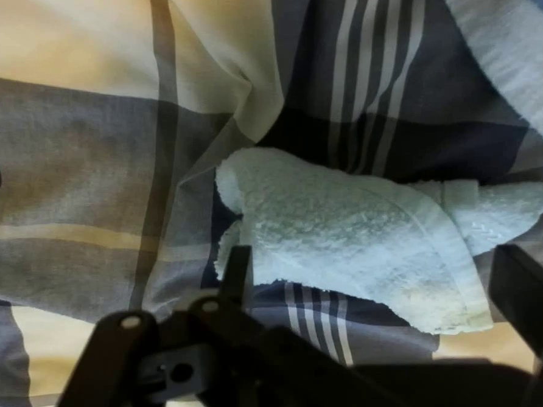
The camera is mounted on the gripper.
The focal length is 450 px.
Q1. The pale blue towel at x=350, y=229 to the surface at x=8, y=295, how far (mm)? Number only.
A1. 176

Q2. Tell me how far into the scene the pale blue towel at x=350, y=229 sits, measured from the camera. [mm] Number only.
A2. 186

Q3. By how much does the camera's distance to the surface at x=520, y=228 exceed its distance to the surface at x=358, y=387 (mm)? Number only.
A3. 125

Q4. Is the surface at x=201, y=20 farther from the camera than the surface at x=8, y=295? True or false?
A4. false

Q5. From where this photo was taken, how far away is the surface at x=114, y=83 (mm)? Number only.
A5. 200

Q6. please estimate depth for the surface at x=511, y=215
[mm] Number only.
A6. 198

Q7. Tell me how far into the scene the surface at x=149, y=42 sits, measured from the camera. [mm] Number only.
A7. 189

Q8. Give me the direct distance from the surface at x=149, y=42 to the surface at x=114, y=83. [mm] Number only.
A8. 25

